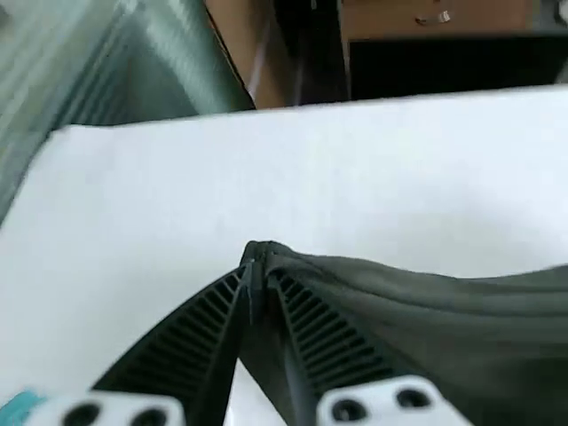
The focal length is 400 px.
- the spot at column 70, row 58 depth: 69 centimeters.
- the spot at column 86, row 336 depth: 40 centimeters.
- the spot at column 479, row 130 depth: 42 centimeters.
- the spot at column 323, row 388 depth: 8 centimeters.
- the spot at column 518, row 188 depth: 38 centimeters.
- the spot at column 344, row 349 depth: 9 centimeters.
